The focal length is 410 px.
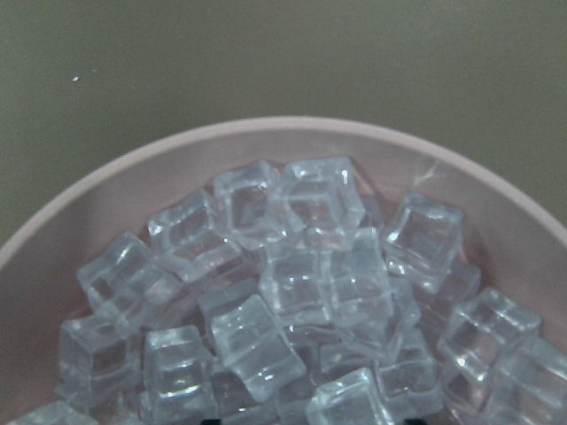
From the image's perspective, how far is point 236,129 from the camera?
20.5 centimetres

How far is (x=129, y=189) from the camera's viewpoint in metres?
0.126

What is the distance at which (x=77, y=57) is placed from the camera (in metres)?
0.215

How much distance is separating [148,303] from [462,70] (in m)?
0.188

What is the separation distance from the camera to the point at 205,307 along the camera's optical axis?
13.7cm

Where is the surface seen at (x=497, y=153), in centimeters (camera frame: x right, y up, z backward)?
(10.8, 3.1, -20.9)

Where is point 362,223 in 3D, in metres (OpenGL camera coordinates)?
(0.026, -0.003, -0.136)

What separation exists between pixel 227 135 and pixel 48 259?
0.066 m

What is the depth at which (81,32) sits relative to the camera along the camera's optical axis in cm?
21.6

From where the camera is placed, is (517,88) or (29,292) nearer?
(29,292)

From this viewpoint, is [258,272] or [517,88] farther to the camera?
[517,88]

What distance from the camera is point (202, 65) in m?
0.214

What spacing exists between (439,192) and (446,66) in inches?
3.95

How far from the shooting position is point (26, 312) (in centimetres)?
12.5

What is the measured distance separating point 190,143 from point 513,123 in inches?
6.72

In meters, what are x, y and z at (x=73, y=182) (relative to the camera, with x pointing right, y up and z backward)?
(-0.107, 0.016, -0.209)

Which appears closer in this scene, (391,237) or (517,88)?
(391,237)

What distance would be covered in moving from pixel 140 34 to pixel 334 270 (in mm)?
167

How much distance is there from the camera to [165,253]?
13.2 cm

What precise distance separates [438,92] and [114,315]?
7.18 inches

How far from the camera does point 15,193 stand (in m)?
0.209
